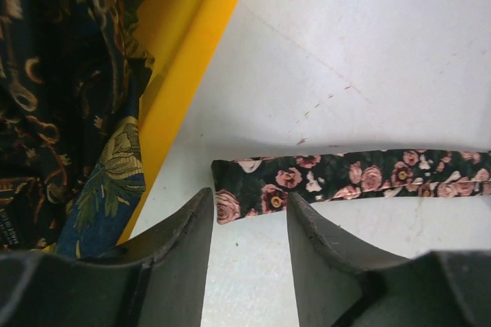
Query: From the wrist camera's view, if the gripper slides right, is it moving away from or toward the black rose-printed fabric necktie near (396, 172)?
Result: toward
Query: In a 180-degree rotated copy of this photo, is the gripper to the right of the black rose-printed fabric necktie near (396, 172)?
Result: yes
